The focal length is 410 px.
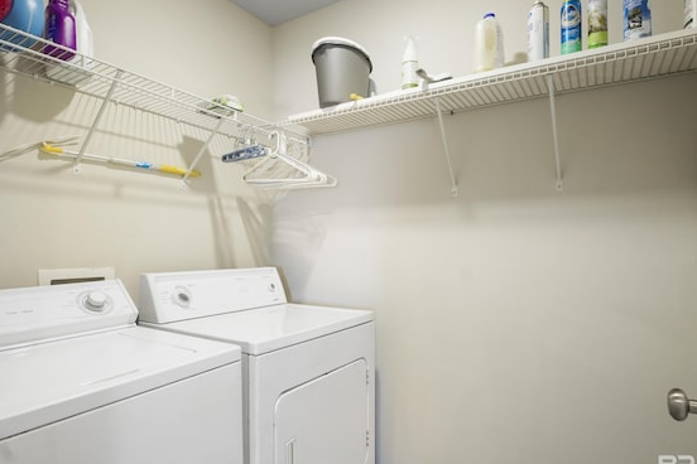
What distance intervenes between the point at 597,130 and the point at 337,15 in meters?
1.43

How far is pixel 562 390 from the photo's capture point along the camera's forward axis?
1.61 meters

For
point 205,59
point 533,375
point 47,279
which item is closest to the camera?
point 47,279

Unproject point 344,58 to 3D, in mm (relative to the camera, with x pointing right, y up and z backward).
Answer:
(-21, 756, -1796)

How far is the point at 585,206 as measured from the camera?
1586mm

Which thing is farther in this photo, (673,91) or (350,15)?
(350,15)

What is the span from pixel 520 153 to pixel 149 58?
1654 mm

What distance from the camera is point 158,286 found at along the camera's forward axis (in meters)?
1.54

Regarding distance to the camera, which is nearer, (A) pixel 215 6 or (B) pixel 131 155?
(B) pixel 131 155

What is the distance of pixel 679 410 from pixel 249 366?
39.5 inches

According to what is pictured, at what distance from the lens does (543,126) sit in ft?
5.47

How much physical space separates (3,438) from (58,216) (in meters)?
0.98

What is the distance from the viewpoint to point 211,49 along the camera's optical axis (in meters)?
2.08

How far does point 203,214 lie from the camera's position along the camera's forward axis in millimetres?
2022

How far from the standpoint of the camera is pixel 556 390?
1622mm

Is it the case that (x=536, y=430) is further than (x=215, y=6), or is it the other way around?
(x=215, y=6)

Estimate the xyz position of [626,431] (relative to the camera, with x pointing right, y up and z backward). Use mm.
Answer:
(1016, -732, -1497)

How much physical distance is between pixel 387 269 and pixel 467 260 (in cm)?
40

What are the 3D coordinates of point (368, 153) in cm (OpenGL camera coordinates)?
(10, 40, -210)

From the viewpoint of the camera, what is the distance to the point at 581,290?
62.5 inches

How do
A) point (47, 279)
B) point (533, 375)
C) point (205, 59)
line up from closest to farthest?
1. point (47, 279)
2. point (533, 375)
3. point (205, 59)

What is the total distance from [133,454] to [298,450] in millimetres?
591

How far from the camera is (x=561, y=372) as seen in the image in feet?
5.30
